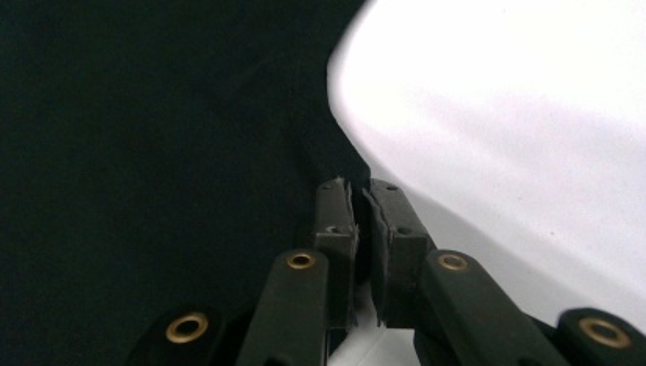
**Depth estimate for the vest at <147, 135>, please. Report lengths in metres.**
0.147 m

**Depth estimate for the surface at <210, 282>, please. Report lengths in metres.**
0.098 m

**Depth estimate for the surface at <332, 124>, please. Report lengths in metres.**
0.120 m

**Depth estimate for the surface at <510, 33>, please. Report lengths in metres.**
0.141 m

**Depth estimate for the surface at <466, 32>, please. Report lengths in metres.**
0.146 m

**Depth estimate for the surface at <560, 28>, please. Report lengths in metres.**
0.137 m

